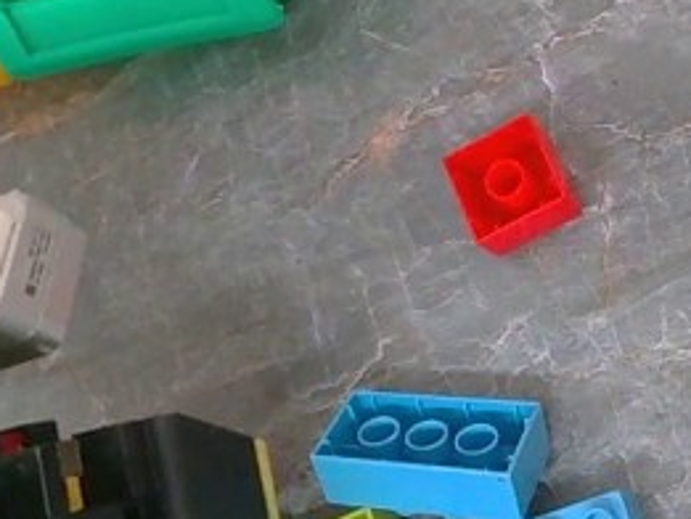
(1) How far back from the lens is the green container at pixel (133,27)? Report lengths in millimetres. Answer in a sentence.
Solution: The green container at pixel (133,27) has a depth from the camera of 386 millimeters.
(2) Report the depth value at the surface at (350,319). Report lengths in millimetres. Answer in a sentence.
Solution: From where the picture was taken, the surface at (350,319) is about 358 millimeters away.
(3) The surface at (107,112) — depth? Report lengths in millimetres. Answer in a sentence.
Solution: The camera sees the surface at (107,112) at a depth of 433 millimeters.
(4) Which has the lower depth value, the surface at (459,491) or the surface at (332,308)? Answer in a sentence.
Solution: In the depth comparison of the surface at (459,491) and the surface at (332,308), the closer one is the surface at (459,491).
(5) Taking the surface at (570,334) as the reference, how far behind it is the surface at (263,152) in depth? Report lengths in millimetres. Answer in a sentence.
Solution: In this image, the surface at (263,152) is behind the surface at (570,334) by roughly 72 millimeters.
